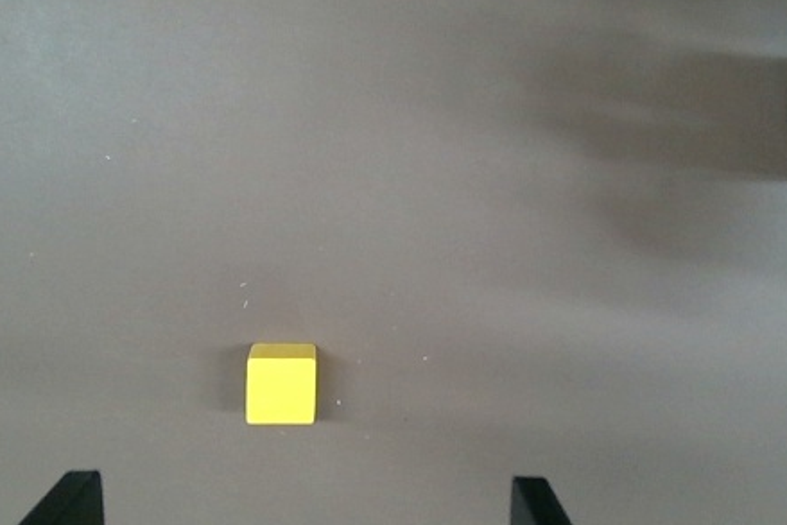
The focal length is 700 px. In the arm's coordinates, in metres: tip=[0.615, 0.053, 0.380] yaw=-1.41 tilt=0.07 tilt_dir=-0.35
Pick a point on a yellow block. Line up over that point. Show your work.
Yellow block: at (280, 368)
Where the gripper would land: (325, 289)
Gap right in the image ~ -0.033 m
Gap up in the image ~ -0.049 m
Image right, in the arm's axes = (cos(yaw), sin(yaw)) = (cos(-1.41), sin(-1.41)) = (0.160, -0.987)
Image up, in the arm's axes = (-sin(yaw), cos(yaw)) = (0.987, 0.160)
Move = gap right * image right + gap up * image up = -0.033 * (0.160, -0.987) + (-0.049) * (0.987, 0.160) = (-0.054, 0.025) m
Goal = tip + move = (0.615, 0.053) + (-0.054, 0.025) = (0.561, 0.078) m
Distance to move = sqrt((-0.054)**2 + 0.025**2) = 0.060 m
Lined up before moving (within 0.02 m)? 0.060 >= 0.02, so no
